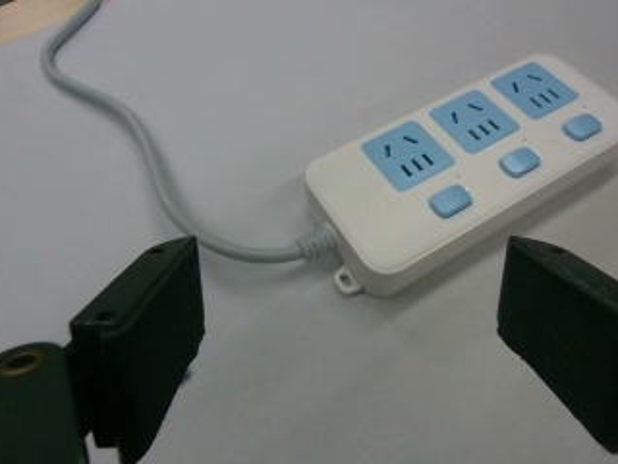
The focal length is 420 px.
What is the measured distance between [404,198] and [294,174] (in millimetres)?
72

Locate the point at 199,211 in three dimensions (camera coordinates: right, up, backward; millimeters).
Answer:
(-59, 11, -230)

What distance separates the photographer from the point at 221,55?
11.66 inches

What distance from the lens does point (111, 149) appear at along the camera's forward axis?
0.26 meters

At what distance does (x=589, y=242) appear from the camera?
209 mm

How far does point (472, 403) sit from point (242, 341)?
103 millimetres

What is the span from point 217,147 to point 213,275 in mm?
84

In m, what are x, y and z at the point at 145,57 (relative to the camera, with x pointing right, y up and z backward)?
(-0.116, 0.125, -0.298)

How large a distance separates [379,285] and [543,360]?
0.343 feet

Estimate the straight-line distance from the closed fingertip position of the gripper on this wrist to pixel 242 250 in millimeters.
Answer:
95

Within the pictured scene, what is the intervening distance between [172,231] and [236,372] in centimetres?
8.4

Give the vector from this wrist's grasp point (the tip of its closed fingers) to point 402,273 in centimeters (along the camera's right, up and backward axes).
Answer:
(2.8, -1.2, -6.9)

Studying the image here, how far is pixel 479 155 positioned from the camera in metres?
0.20

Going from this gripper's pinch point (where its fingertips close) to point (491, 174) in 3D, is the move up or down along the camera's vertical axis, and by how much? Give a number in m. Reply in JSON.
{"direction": "up", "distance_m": 0.034}

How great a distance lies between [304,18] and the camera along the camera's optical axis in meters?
0.32

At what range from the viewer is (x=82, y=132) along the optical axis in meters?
0.26

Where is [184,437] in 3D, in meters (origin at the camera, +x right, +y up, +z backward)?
(-0.051, -0.085, -0.173)

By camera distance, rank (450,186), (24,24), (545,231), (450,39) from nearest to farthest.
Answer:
(450,186) → (545,231) → (450,39) → (24,24)

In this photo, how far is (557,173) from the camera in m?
0.20

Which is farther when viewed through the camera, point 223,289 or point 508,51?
point 508,51

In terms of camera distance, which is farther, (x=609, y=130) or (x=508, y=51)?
(x=508, y=51)

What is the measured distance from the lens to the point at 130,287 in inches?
3.07

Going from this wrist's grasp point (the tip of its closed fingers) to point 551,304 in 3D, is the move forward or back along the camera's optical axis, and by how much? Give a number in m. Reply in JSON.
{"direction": "back", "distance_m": 0.032}

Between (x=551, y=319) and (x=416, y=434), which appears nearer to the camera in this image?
(x=551, y=319)

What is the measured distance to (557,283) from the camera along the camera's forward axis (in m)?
0.08

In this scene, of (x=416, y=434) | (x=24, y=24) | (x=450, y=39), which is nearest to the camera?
(x=416, y=434)

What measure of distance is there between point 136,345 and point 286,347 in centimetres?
12.6
